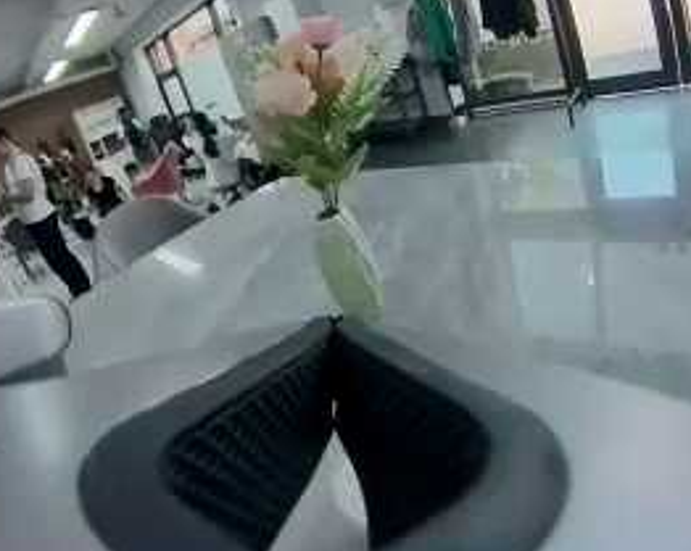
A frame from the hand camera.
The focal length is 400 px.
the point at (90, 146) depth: 4.8 meters
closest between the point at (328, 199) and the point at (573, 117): The point at (328, 199)
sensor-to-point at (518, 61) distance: 2.7 meters
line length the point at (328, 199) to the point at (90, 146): 5.8 meters
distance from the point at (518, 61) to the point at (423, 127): 1.0 meters
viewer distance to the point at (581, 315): 0.3 meters
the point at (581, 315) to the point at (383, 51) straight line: 0.3 meters
